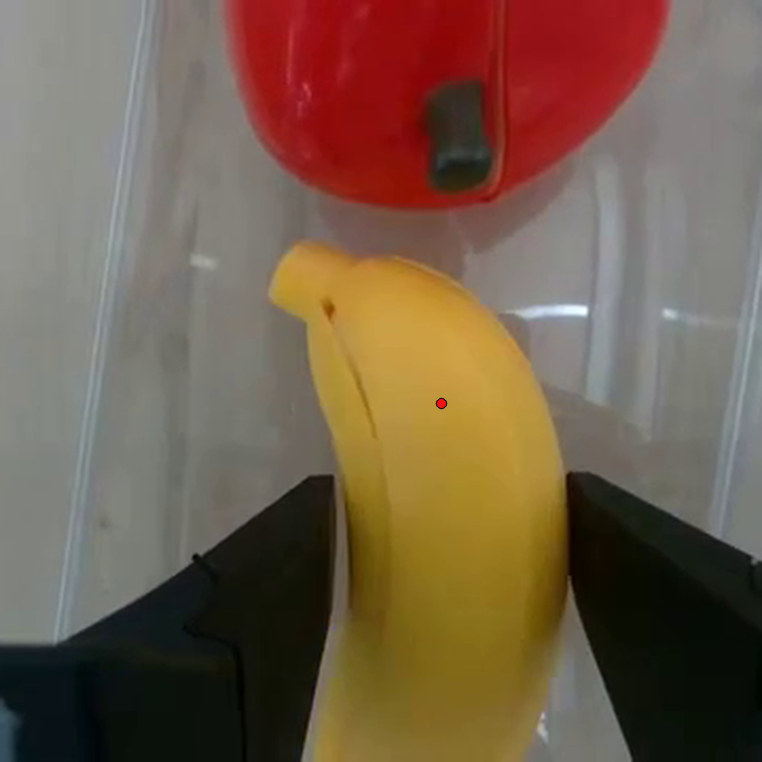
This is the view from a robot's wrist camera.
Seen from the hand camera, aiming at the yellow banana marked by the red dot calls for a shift up.
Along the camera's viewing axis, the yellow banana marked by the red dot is 9.3 cm out.
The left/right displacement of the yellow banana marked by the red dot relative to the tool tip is 0.3 cm to the left.
